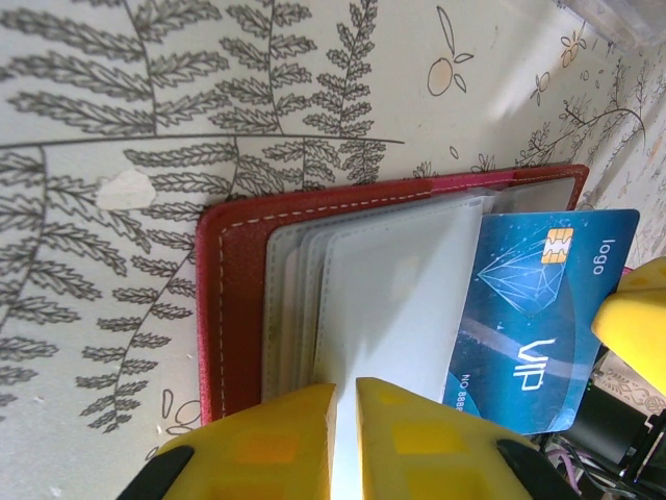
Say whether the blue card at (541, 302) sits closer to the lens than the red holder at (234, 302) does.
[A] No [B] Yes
A
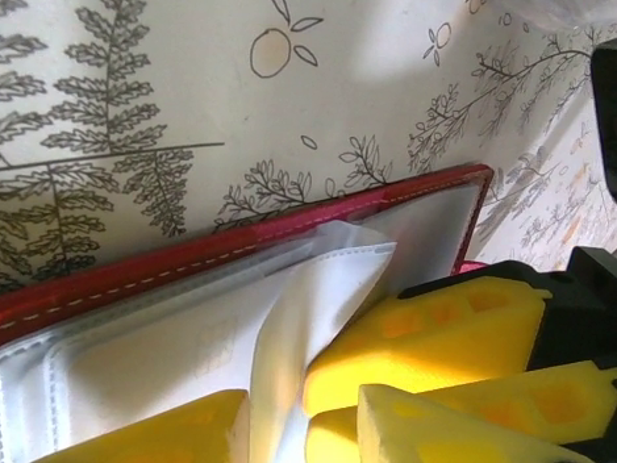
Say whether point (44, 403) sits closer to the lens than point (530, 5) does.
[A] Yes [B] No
A
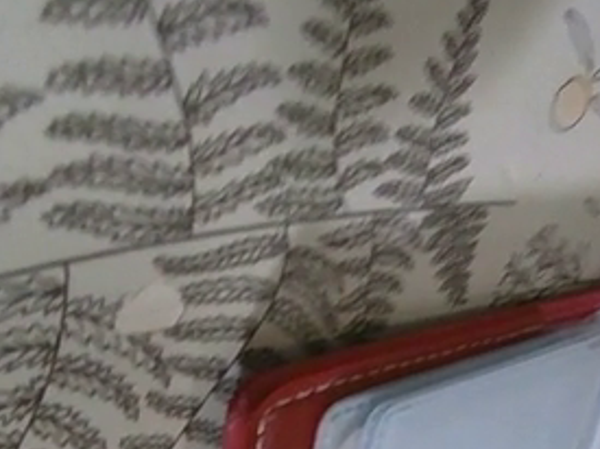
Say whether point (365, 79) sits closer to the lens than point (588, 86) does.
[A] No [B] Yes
B
